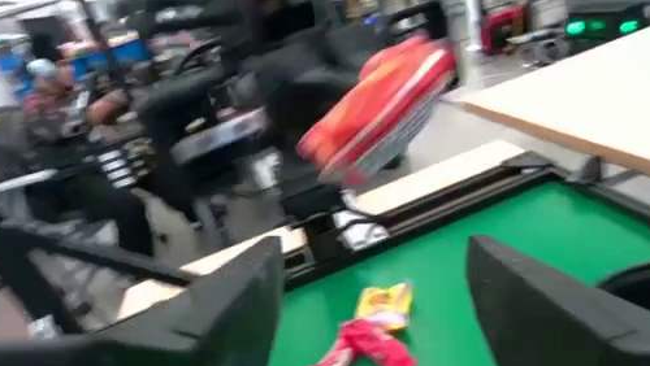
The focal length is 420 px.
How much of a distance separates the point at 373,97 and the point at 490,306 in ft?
0.323

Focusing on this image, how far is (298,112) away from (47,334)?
49.7cm

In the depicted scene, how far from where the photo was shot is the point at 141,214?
78.68 inches

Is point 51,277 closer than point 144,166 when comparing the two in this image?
Yes

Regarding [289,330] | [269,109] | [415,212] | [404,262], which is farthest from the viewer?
[415,212]

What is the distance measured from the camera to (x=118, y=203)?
1910 millimetres

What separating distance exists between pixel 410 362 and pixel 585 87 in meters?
0.714

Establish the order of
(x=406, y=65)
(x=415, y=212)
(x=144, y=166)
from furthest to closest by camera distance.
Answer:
(x=144, y=166) → (x=415, y=212) → (x=406, y=65)

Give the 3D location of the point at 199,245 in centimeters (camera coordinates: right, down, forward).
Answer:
(-67.8, 34.1, 229.2)

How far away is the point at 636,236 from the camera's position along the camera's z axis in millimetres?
489

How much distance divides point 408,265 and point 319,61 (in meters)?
0.409

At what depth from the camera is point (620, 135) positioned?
644mm

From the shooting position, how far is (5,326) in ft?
8.043

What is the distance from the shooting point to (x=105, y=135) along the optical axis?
6.471 feet

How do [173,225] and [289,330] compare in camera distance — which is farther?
[173,225]

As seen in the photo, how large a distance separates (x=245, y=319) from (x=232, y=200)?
283.1 cm

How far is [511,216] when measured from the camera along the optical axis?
59.6 centimetres

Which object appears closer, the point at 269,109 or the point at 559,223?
the point at 269,109

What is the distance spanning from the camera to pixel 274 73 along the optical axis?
22.2 cm

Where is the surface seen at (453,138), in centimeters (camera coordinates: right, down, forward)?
(88.0, -30.8, 288.1)

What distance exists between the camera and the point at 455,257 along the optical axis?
55.4 cm

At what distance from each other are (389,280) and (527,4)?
12.608ft

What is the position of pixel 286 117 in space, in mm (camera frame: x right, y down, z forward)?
(-21, -35, 228)
